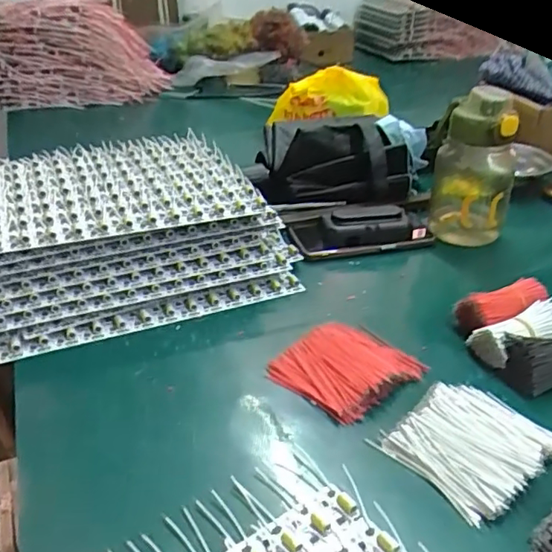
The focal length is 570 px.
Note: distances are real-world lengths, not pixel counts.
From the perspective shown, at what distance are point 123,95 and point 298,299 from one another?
30.79 inches

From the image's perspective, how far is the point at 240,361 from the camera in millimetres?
495

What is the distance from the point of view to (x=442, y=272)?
24.91 inches

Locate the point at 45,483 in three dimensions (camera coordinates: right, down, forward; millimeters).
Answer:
(-170, 153, 423)

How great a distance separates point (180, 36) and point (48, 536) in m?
1.077

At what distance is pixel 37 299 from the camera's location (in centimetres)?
50.8

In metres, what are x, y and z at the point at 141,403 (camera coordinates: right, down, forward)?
(-0.107, 0.102, 0.459)

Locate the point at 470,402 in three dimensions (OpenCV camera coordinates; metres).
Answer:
(0.145, 0.094, 0.428)

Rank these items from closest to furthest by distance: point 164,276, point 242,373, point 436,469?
point 436,469 < point 242,373 < point 164,276

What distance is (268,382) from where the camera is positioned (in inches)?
18.47

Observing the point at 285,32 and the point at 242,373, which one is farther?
the point at 285,32

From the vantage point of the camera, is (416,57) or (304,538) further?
(416,57)

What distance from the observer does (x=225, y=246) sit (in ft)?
1.918

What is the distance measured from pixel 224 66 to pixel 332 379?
894 mm

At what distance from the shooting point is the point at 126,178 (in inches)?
25.14

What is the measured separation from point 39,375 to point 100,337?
60 millimetres

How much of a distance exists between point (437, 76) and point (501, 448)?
1.114 m

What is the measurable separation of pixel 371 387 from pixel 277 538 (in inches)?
5.45

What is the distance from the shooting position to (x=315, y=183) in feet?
2.360

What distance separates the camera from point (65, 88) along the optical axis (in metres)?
1.138

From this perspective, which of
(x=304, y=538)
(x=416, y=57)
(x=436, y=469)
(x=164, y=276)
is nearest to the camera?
(x=304, y=538)

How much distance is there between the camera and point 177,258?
56.2 centimetres

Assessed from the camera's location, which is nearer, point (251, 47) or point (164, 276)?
point (164, 276)
